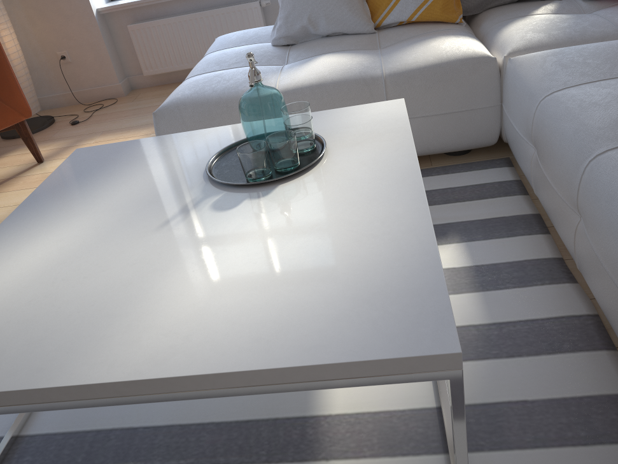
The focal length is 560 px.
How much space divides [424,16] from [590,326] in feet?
5.20

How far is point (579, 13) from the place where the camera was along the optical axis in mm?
2306

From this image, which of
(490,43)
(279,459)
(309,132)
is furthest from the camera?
(490,43)

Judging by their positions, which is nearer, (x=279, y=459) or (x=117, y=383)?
(x=117, y=383)

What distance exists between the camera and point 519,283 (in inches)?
61.5

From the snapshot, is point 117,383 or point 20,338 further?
point 20,338

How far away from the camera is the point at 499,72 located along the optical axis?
2056 millimetres

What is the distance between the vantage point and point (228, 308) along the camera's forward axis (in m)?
0.99

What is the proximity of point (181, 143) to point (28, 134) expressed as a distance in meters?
1.80

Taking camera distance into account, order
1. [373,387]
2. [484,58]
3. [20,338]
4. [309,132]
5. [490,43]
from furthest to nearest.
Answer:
[490,43] → [484,58] → [309,132] → [373,387] → [20,338]

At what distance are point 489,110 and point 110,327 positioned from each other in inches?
64.1

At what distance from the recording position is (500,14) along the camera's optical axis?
2403mm

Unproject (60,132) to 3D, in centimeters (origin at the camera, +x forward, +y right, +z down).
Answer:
(364, -160, -64)

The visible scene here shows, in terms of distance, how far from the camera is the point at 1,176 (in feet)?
10.2

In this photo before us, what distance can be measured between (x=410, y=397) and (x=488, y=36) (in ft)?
5.30

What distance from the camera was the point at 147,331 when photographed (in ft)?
3.21

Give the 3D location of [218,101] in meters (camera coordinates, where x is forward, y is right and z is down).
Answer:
(2.19, -0.35, -0.51)

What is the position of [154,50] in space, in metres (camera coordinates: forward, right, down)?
(3.96, -1.09, -1.28)

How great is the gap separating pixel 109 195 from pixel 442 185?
3.91 feet

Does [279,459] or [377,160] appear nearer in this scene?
[279,459]

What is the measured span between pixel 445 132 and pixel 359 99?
353 mm

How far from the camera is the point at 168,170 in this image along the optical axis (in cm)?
158

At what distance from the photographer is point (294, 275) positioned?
1.04 metres
